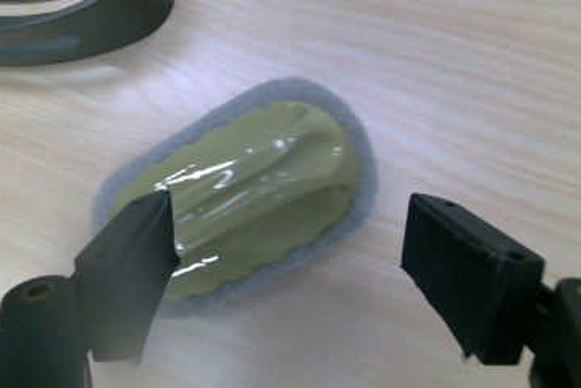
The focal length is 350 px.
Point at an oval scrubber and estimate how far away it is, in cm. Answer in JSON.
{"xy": [267, 170], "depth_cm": 14.6}
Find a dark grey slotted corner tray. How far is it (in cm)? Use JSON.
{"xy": [71, 34], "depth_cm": 16.1}
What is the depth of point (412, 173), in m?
0.174
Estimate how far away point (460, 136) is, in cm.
17.1
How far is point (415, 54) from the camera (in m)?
0.171
